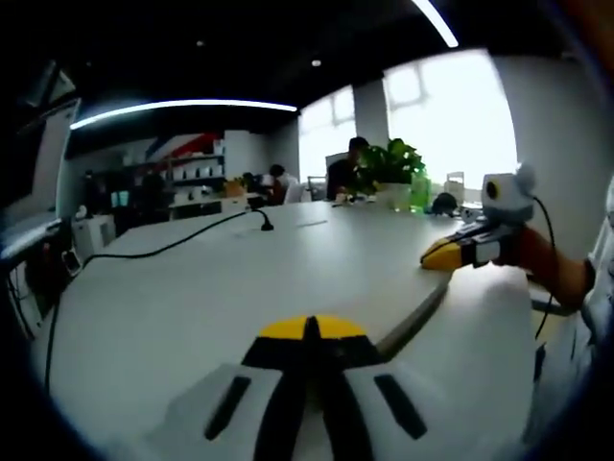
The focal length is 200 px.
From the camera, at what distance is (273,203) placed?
9.592ft

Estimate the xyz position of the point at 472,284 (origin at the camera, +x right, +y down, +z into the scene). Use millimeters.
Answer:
(212, 74, 196)

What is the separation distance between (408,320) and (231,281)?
0.223m

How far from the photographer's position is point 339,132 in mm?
3376

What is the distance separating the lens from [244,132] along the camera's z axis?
502.1 cm

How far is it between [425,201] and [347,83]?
10.717 feet

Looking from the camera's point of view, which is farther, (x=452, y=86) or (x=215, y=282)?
(x=452, y=86)

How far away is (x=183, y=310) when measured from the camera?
176 millimetres

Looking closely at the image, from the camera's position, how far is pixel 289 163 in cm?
519.7

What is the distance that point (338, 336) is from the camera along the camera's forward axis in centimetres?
7.9

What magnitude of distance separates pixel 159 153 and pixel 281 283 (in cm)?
544.6

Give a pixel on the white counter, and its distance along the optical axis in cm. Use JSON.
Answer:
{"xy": [192, 307], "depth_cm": 18.4}

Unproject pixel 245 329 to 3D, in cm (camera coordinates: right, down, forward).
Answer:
(-6.2, 9.2, 15.9)

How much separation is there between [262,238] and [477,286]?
1.475ft

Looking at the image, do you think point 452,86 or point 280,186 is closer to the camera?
point 452,86

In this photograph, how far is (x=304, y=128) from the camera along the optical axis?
4183 mm

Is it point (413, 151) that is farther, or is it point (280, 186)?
point (280, 186)

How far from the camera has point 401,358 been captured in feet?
0.377
